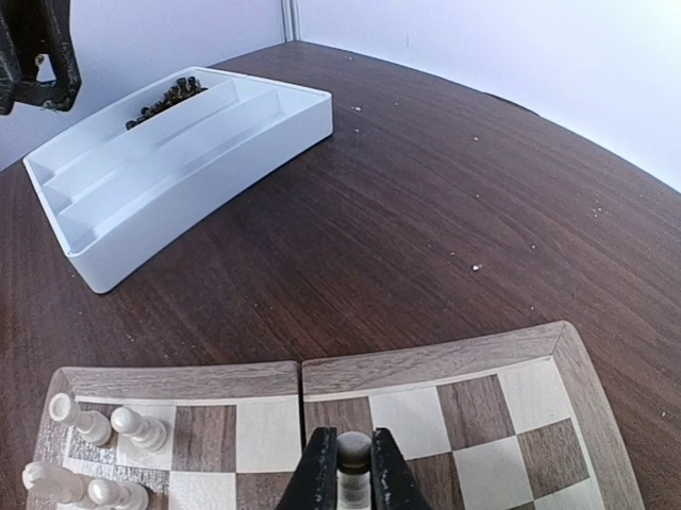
What distance is the spot at pixel (x=591, y=458) from the camera at, in metres? No need to be exact.
Answer: Roughly 0.12 metres.
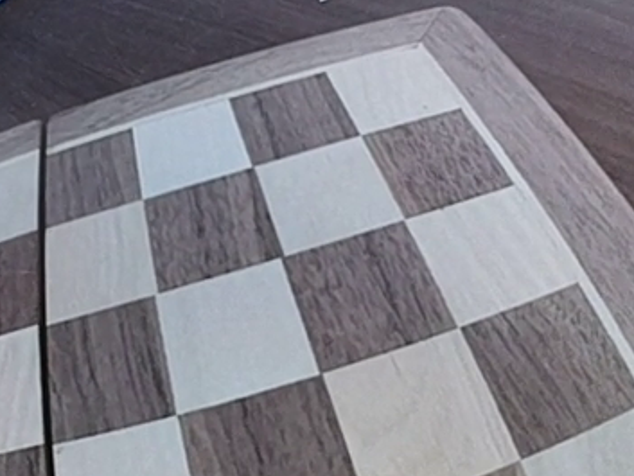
What distance is the spot at pixel (x=604, y=250) from the camera at, in metres? No need to be exact.
Answer: Roughly 0.13 metres.
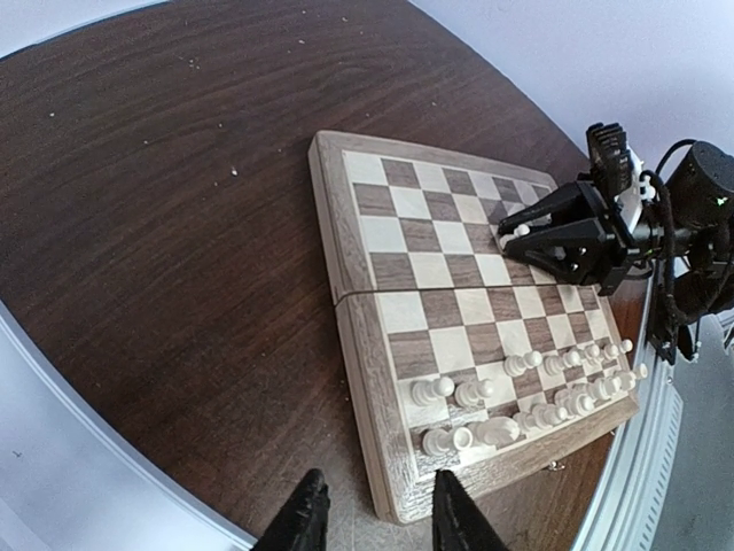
What distance is the spot at pixel (x=101, y=198) from the camera at, in metres? No need to be exact.
Answer: Roughly 0.22 metres.
